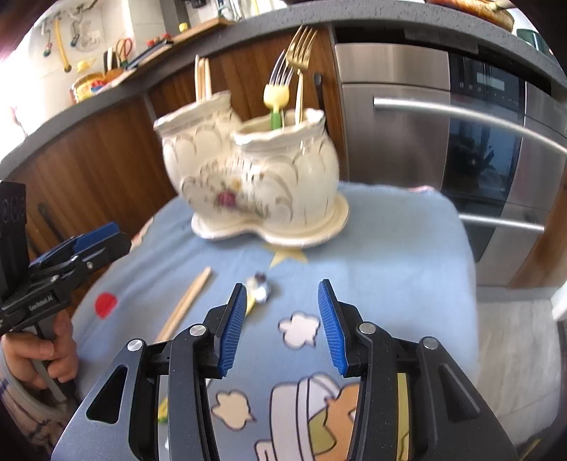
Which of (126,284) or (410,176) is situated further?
(410,176)

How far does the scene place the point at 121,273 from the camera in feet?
0.78

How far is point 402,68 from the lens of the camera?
0.802 ft

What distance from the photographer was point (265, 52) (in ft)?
0.97

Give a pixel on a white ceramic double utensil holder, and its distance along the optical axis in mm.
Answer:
(255, 177), 162 mm

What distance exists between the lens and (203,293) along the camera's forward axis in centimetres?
19.6

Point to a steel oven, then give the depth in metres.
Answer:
(443, 142), 0.300 metres

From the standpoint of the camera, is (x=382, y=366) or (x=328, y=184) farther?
(x=328, y=184)

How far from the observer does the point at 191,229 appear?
0.28 metres

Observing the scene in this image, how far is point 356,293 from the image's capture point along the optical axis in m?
0.17

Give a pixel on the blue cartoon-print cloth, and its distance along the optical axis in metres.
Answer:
(390, 248), 0.192 metres

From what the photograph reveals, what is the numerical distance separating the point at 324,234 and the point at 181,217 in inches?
8.54

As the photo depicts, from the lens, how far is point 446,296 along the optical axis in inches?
5.46

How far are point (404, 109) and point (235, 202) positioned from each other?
0.963 feet

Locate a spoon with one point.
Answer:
(260, 285)

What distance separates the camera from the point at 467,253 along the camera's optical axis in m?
0.16

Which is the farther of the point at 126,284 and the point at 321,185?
the point at 126,284

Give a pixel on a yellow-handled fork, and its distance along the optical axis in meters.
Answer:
(276, 96), 0.179 meters

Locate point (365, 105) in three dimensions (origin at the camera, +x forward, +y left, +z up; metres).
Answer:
(0.318, -0.144, 0.226)

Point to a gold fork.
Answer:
(301, 71)

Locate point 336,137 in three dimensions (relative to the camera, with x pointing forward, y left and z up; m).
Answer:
(0.378, -0.099, 0.184)

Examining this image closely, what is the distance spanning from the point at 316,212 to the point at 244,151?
0.08m

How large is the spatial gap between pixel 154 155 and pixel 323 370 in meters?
0.61
